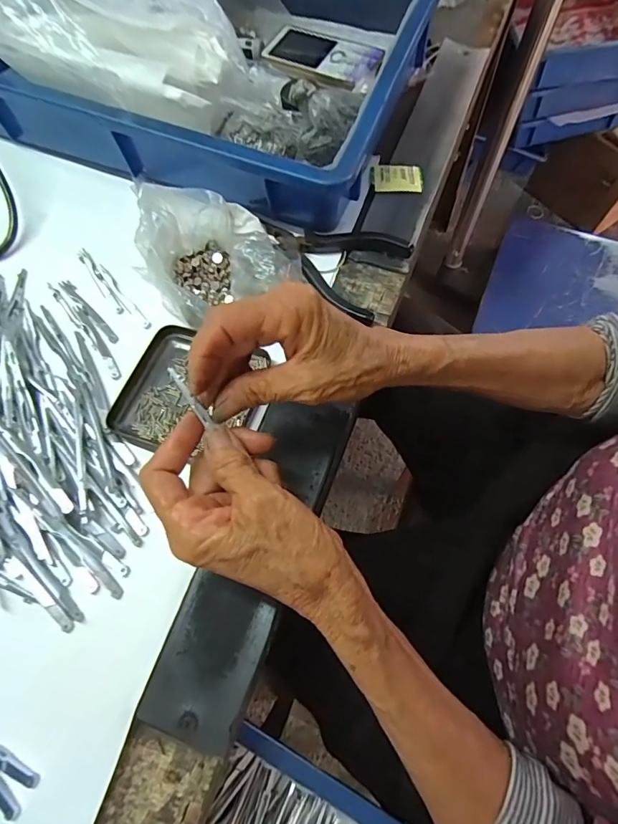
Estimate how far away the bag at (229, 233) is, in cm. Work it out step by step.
Opposite edges: (142, 259), (298, 259)
Physical size ≈ 12.5 cm
Size in pixels = 298 − 142 = 156 px
Focal length ≈ 450 px
Distance from the camera = focal length × physical size ÷ size in pixels = 450 × 12.5 ÷ 156 = 36.1 cm
